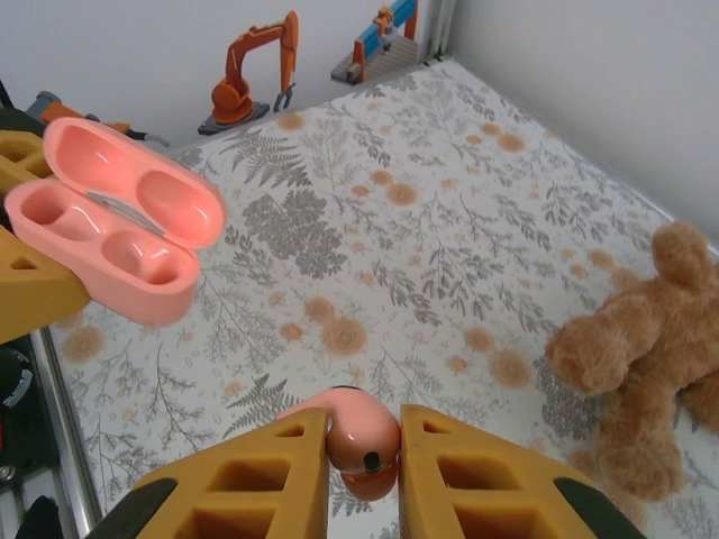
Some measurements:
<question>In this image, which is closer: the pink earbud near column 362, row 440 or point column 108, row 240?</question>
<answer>The pink earbud near column 362, row 440, by the look of it.</answer>
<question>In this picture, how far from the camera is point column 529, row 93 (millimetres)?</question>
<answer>Maybe 747 millimetres.</answer>
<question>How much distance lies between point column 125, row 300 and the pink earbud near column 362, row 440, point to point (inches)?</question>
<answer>It's about 3.7 inches.</answer>
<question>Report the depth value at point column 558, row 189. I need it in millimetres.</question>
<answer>604 millimetres or so.</answer>
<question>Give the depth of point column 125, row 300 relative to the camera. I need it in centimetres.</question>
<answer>It's 13.7 centimetres away.</answer>
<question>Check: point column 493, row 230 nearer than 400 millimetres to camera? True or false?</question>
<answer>false</answer>
